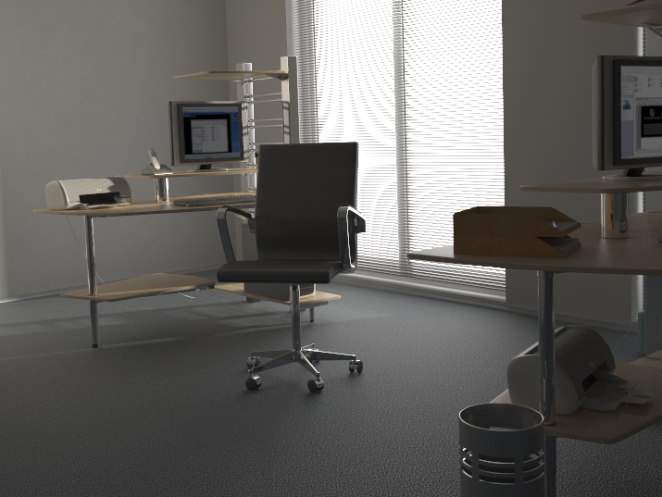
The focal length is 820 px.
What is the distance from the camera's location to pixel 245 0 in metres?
6.52

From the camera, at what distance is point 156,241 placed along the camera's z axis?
21.3ft

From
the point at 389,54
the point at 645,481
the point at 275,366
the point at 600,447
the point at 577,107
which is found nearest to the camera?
the point at 645,481

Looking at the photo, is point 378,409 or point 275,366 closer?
point 378,409

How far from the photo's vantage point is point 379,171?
5878mm

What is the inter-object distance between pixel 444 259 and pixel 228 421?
1.31 metres

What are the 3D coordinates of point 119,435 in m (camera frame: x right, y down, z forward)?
(-0.78, 0.69, 3.07)

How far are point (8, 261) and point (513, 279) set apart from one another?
3.45 meters

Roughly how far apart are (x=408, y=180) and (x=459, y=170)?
457 millimetres

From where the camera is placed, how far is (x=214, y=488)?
2.58 meters

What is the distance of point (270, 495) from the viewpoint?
8.27ft

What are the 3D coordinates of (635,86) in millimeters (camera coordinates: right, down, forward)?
(1012, -539, 2721)

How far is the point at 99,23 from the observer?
19.8 ft

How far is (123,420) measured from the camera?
3.22 m

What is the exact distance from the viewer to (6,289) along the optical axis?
18.9ft

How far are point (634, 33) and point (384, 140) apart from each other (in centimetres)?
204

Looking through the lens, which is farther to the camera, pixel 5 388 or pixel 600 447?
pixel 5 388

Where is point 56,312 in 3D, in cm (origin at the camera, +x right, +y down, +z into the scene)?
(-178, 41, 532)

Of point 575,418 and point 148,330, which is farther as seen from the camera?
point 148,330

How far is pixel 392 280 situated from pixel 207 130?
1749 millimetres

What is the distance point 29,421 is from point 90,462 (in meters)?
0.57

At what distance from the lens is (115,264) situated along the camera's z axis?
628 cm

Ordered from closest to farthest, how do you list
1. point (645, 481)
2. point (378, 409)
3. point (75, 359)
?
point (645, 481)
point (378, 409)
point (75, 359)
